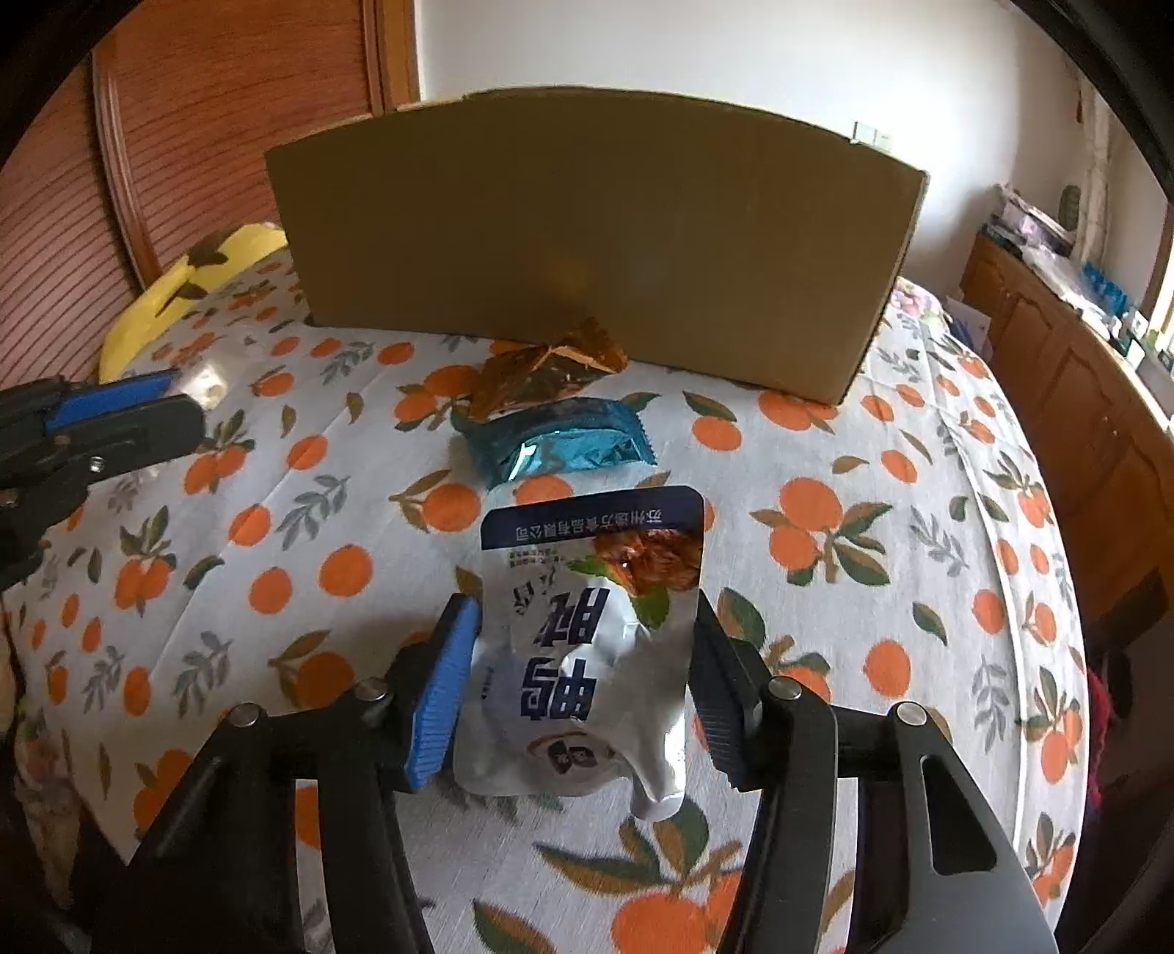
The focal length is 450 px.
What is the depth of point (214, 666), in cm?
10.9
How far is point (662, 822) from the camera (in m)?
0.09
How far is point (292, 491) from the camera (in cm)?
15.7
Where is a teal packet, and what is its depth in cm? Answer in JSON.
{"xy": [577, 432], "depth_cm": 15.5}
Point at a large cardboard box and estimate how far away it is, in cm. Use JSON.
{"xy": [735, 243], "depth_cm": 14.6}
